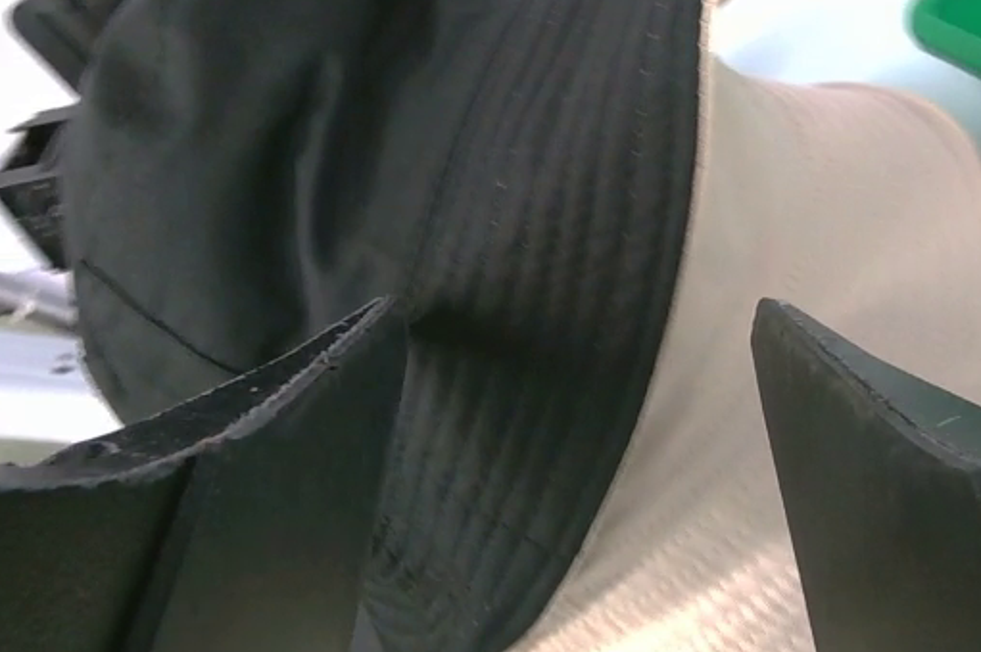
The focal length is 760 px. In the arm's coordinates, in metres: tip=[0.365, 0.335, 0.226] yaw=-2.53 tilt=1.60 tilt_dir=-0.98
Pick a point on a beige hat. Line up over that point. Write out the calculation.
Beige hat: at (843, 200)
Going straight down, the gripper lands at: (576, 301)
Gap right in the picture ≈ 0.034 m
Gap up in the picture ≈ 0.056 m
Picture right, in the arm's axes = (cos(yaw), sin(yaw)) = (cos(-2.53), sin(-2.53)) = (-0.819, -0.574)
Picture up, in the arm's axes = (-sin(yaw), cos(yaw)) = (0.574, -0.819)
Move = gap right * picture right + gap up * picture up = 0.034 * (-0.819, -0.574) + 0.056 * (0.574, -0.819) = (0.004, -0.065) m
Goal = tip + move = (0.365, 0.335) + (0.004, -0.065) = (0.369, 0.270) m
Distance to move = sqrt(0.004^2 + (-0.065)^2) = 0.065 m
Already lined up (within 0.02 m)? 0.065 >= 0.02, so no
